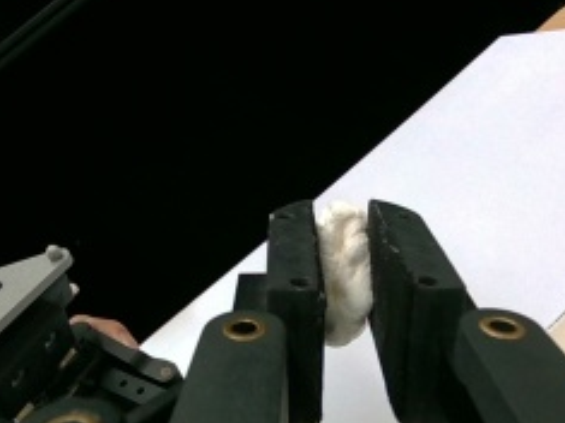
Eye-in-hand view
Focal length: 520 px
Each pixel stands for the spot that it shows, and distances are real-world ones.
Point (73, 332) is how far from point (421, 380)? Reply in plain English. A string stretched from point (421, 380) to point (73, 332) would measure 18.7 centimetres.
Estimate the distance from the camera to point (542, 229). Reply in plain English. Measured from the camera, point (542, 229) is 29.9 centimetres away.
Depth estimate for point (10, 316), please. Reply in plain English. Point (10, 316) appears at a camera distance of 19.0 centimetres.
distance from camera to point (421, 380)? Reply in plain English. Measured from the camera, point (421, 380) is 8.1 centimetres away.
